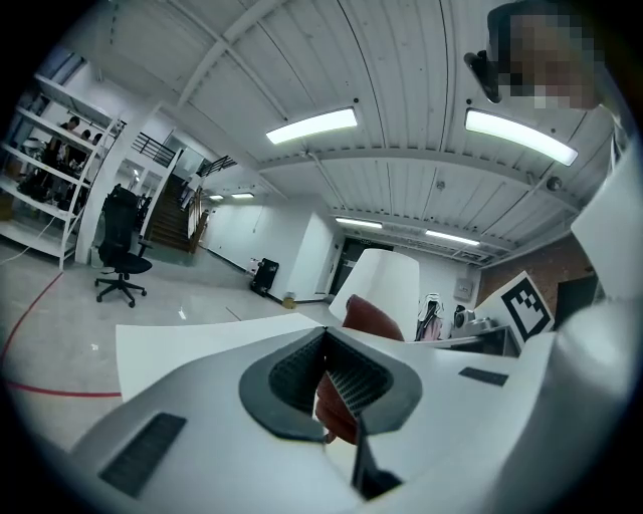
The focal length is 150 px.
direct distance the shade at pixel (387, 286)–the cloth at pixel (374, 320)	0.15 m.
the shade at pixel (387, 286) z distance from camera	0.28 m.
depth margin the surface at (423, 261) over the surface at (435, 205)	1.67 m.
the surface at (215, 230) z-depth	5.08 m.
lens-to-cloth at pixel (374, 320) distance	0.15 m.
distant one of the surface at (453, 255), the surface at (329, 127)	The surface at (453, 255).
measured depth of the surface at (452, 164)	1.32 m.
